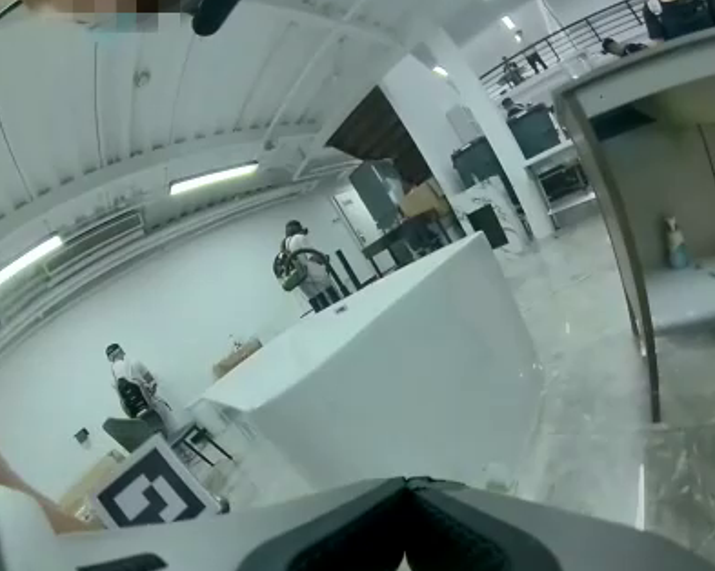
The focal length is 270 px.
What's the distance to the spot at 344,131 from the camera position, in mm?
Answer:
4159
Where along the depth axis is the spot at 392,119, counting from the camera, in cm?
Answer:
395.7
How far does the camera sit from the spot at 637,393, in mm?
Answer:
472
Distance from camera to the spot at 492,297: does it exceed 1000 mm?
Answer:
no
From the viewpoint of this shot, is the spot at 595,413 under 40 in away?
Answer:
yes
